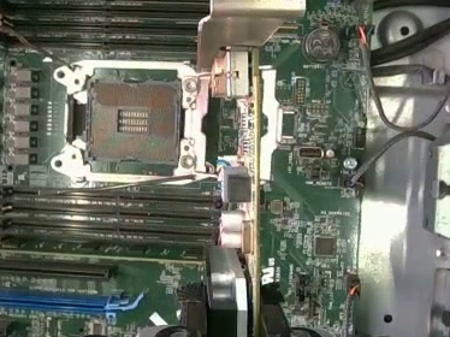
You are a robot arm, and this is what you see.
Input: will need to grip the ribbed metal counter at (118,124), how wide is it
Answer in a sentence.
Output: I'd need a view that shows the ribbed metal counter, and this one doesn't.
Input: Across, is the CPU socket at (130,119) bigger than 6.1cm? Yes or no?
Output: yes
